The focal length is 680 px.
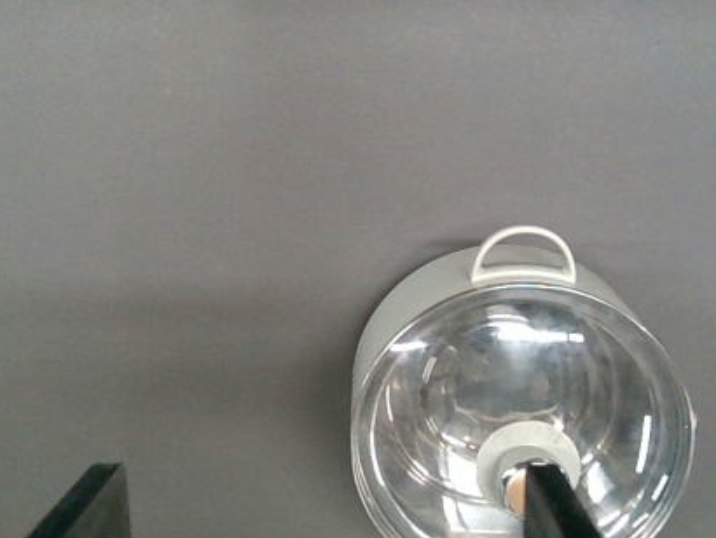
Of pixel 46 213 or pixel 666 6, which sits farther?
pixel 46 213

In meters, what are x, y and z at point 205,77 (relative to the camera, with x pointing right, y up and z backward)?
(-0.127, 0.159, -0.557)

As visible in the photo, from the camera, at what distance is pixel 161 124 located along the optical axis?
56.7 cm

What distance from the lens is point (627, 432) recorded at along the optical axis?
0.53 metres

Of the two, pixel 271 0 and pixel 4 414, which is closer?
pixel 271 0

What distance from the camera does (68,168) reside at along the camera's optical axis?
1.898 feet

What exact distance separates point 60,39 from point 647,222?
0.52 m

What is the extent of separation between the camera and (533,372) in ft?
1.88

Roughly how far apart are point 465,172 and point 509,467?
24.9cm

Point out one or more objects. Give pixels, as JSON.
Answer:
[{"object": "large pale pot", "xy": [523, 421]}]

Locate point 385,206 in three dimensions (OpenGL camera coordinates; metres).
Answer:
(0.023, 0.053, -0.576)

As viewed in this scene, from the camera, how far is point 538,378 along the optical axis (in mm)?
574

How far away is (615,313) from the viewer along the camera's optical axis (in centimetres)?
45.7

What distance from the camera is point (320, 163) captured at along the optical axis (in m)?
0.57

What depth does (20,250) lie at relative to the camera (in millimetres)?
597

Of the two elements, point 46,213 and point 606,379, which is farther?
point 46,213

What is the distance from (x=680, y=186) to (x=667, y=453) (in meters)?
0.22

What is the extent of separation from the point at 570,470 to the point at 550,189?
0.788ft
